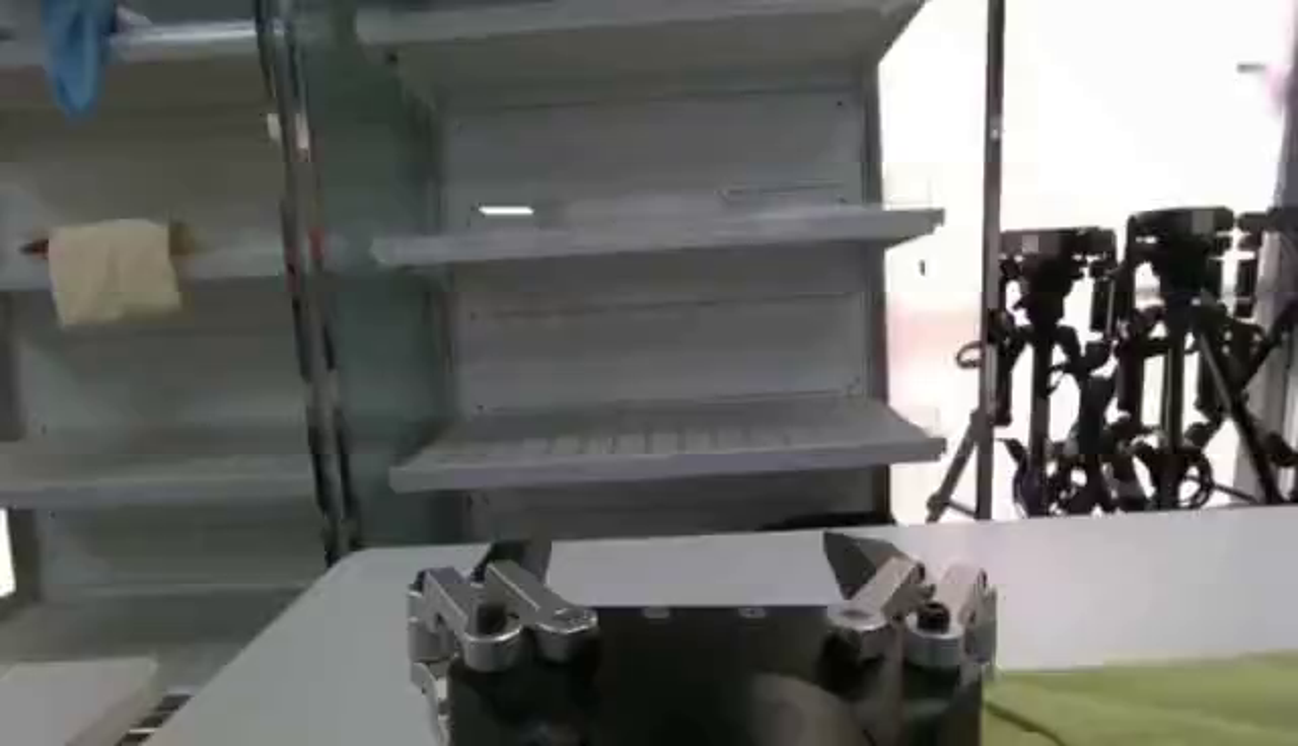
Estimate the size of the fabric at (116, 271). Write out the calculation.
Actual size ≈ 18.4 cm
Edge pixels: (51, 280), (171, 264)
Apparent size = √((171 - 51)² + (280 - 264)²) = 121 px
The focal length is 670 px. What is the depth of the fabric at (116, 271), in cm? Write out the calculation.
Distance from the camera = focal length × actual size / apparent size = 670 × 18.4 / 121 = 101.9 cm
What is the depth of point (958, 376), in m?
1.45
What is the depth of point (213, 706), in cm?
39.7
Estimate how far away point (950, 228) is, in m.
1.49
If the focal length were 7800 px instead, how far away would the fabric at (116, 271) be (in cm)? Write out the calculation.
Distance from the camera = focal length × actual size / apparent size = 7800 × 18.4 / 121 = 1186.1 cm
